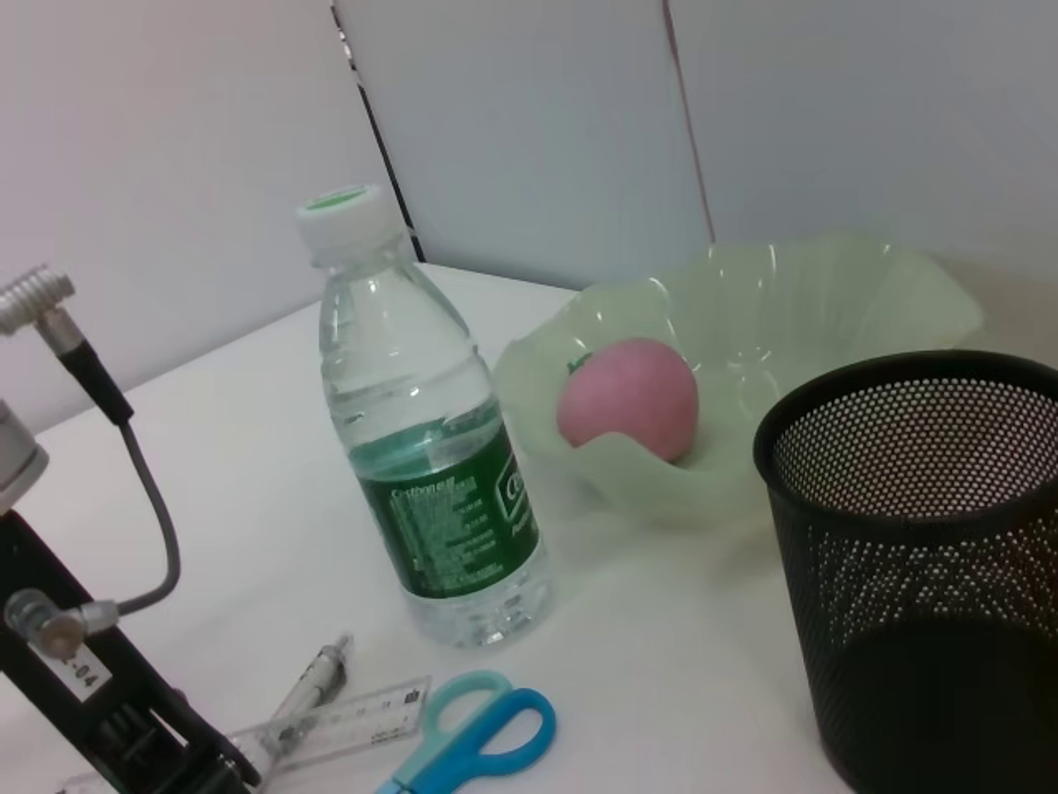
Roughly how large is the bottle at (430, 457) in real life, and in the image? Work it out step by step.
Real size ≈ 17.8 cm
Edges: (342, 191), (492, 643)
Size in pixels = sqrt((492 - 342)^2 + (643 - 191)^2) = 476 px
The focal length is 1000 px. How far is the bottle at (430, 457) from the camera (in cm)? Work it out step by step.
Depth = focal length * real size / size in pixels = 1000 * 17.8 / 476 = 37.4 cm
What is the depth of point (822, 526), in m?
0.24
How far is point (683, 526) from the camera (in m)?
0.42
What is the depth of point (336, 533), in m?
0.50
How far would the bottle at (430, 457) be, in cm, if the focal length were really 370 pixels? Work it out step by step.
Depth = focal length * real size / size in pixels = 370 * 17.8 / 476 = 13.8 cm
